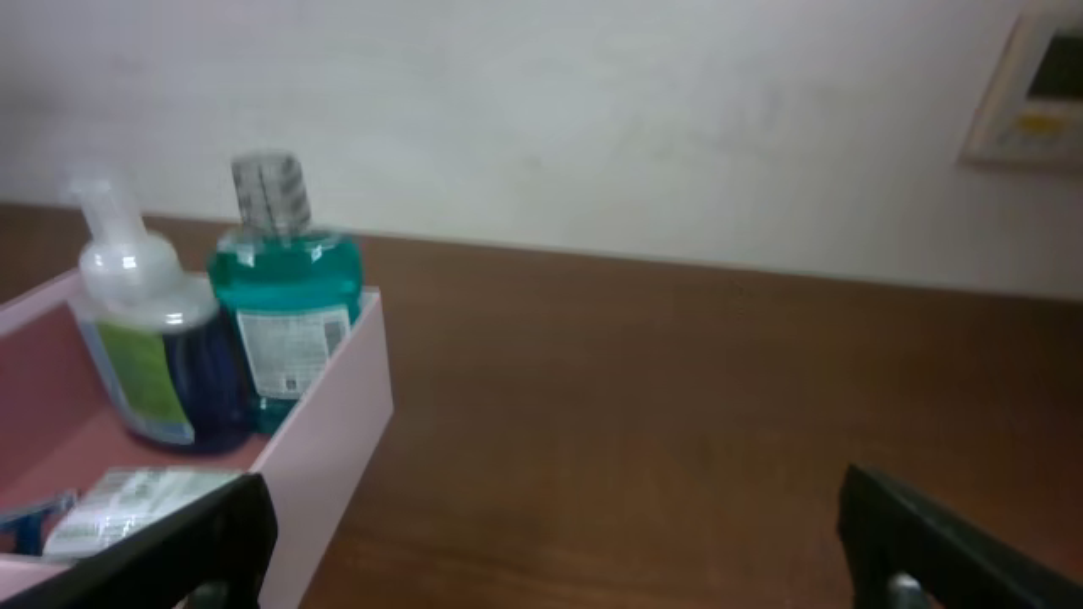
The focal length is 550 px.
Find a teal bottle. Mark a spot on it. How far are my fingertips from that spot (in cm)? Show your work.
Where the fingertips would meet: pixel (535, 504), depth: about 9.5 cm
Teal bottle: pixel (283, 269), depth: about 28.3 cm
Ahead = object depth - fingertip depth = 28.3 - 9.5 = 18.8 cm
Right of the fingertips: about -13.1 cm
Down from the fingertips: about -5.2 cm
Distance = sqrt(ahead^2 + right^2 + down^2) = sqrt(18.8^2 + (-13.1)^2 + (-5.2)^2) = 23.5 cm
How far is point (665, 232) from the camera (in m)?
0.611
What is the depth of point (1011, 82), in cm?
49.1
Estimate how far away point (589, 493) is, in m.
0.323
